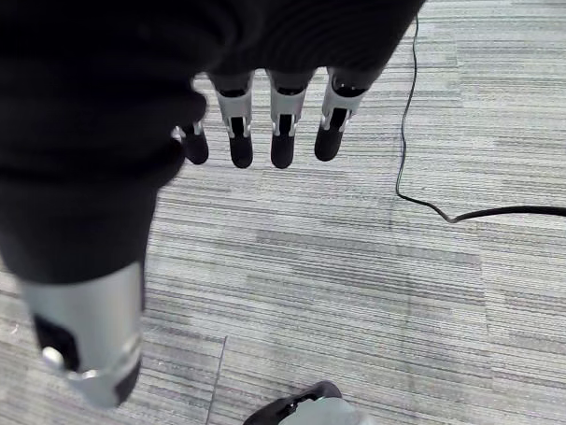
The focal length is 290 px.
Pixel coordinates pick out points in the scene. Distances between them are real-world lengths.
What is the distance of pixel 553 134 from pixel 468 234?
0.951 ft

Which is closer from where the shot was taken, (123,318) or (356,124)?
(123,318)

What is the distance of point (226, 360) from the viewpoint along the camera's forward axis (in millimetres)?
471

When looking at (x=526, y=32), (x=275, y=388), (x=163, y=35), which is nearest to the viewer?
(x=163, y=35)

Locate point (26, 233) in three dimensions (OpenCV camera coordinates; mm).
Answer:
(-70, 6, 79)

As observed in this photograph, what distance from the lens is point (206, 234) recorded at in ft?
1.910

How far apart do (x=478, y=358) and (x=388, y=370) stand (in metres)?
0.130

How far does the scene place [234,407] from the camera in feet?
1.440

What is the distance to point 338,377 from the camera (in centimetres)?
43.0

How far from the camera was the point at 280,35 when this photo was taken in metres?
0.076

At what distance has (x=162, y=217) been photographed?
0.623 metres

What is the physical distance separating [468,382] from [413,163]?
0.384 m

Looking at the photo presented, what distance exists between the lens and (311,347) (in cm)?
45.5

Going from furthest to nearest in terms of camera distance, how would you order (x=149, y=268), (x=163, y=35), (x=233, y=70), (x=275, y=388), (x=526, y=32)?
(x=526, y=32) > (x=149, y=268) > (x=275, y=388) > (x=233, y=70) > (x=163, y=35)

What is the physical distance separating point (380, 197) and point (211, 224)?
0.338m

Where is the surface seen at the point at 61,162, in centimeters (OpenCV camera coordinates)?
(-5.5, -1.2, 7.2)

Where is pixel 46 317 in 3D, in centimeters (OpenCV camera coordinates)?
(-7.8, 3.4, 9.4)

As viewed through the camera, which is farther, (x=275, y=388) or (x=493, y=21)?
(x=493, y=21)

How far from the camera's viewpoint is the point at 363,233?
0.535m

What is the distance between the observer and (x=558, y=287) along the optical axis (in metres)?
0.453

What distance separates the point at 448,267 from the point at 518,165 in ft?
0.842

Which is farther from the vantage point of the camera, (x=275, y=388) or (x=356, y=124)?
(x=356, y=124)

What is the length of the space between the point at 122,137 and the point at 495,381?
53.6cm
